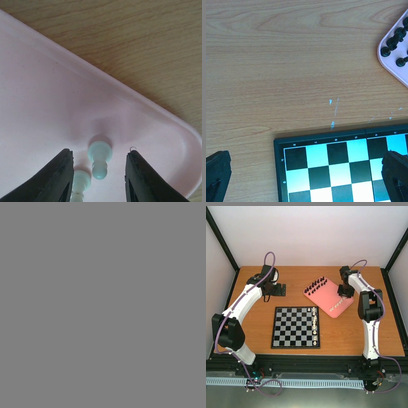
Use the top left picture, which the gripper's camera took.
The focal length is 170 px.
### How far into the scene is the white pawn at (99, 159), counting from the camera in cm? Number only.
9.5

